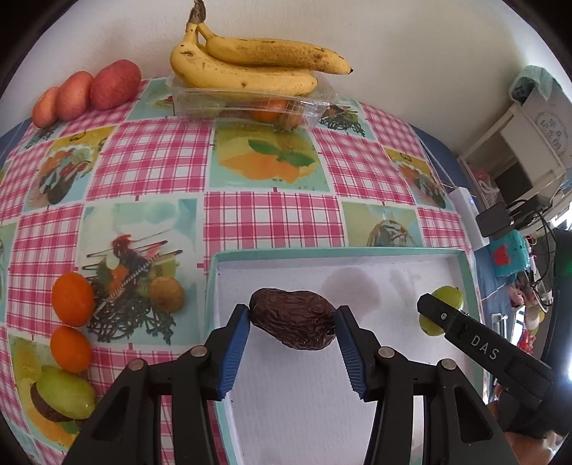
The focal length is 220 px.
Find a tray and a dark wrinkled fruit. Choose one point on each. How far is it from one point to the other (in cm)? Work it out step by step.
Tray: pixel (292, 409), depth ≈ 13.3 cm
Dark wrinkled fruit: pixel (299, 318), depth ≈ 11.6 cm
Difference in the image plane ≈ 8.1 cm
Depth difference = 13.3 - 11.6 = 1.7 cm
Distance = √(difference in the image plane² + depth difference²) = √(8.1² + 1.7²) = 8.3 cm
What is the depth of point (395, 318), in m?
0.19
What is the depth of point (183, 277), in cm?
14.9
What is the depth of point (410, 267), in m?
0.21
